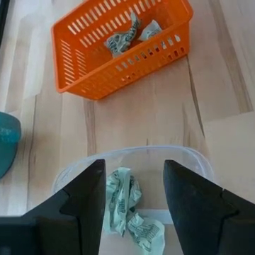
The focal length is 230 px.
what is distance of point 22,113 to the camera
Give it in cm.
about 35.3 cm
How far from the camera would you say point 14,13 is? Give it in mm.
about 482 mm
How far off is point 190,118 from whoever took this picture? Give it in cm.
about 22.6 cm
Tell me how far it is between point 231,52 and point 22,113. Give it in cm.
about 29.9 cm
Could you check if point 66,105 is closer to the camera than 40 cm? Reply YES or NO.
YES
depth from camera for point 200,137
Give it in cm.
about 21.5 cm
